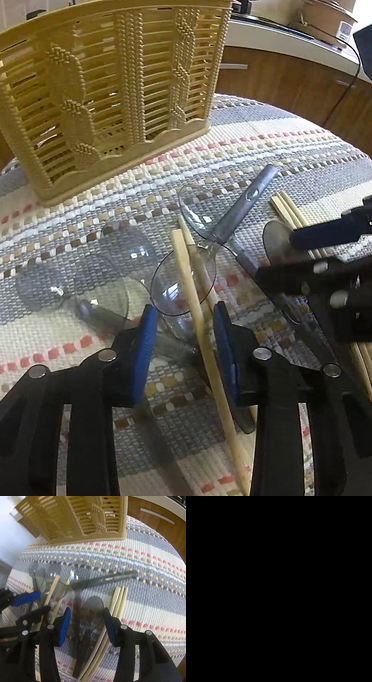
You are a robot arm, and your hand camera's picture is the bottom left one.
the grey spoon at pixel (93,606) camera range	0.13 m
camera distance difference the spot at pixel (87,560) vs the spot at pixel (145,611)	0.04 m
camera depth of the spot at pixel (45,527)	0.12 m
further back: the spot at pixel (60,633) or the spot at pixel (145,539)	the spot at pixel (145,539)
